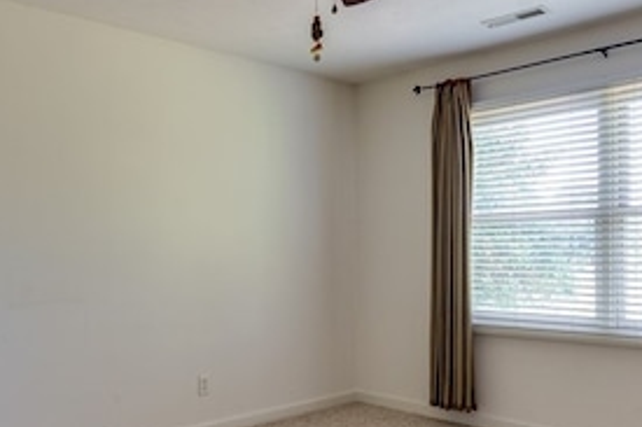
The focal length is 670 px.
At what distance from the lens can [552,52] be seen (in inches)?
172

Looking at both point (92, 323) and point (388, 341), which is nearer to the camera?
point (92, 323)

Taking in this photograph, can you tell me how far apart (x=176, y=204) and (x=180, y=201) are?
0.04 m

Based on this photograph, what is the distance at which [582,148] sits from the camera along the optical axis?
424 cm

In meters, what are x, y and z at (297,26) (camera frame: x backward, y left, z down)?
(-3.91, 0.16, -1.06)

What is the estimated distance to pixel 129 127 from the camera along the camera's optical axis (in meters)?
3.82

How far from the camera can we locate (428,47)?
444cm

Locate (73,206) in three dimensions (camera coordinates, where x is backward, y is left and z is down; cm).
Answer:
(-353, 137, -4)

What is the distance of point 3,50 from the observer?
3.27 m

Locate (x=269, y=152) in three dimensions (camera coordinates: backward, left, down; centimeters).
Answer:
(-468, 38, -42)

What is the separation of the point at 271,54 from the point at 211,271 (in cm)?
149

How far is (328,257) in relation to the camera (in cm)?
506

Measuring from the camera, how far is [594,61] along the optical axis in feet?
13.7

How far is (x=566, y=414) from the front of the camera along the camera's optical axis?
4.20 metres

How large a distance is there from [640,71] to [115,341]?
3.30 metres

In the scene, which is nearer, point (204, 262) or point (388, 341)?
point (204, 262)

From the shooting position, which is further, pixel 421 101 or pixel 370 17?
pixel 421 101

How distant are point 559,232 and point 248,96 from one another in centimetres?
215

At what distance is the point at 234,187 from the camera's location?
442 cm

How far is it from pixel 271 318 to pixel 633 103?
8.30 feet

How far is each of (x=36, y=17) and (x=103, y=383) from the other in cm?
202
